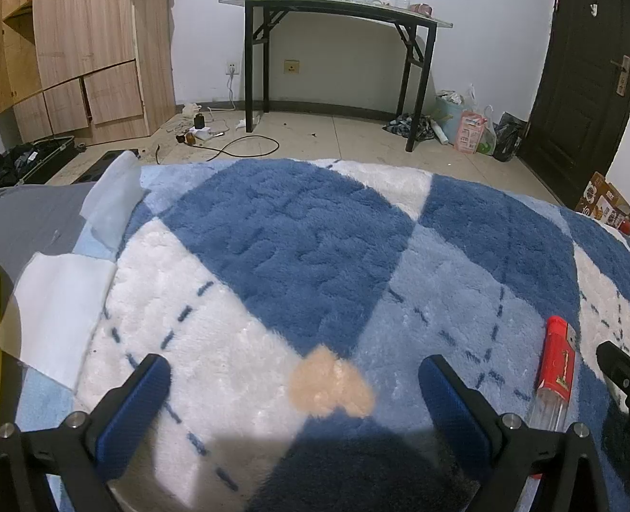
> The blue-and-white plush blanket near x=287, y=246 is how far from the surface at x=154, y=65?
1.658 m
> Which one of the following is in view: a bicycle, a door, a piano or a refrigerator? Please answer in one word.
Door
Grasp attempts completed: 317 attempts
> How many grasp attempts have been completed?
A total of 317 grasp attempts have been completed.
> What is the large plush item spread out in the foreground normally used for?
Keeping warm in bed
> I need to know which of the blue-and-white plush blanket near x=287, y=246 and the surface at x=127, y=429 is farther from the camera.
the blue-and-white plush blanket near x=287, y=246
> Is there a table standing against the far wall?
Yes, a table stands against the far wall.
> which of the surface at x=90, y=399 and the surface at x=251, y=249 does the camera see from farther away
the surface at x=251, y=249
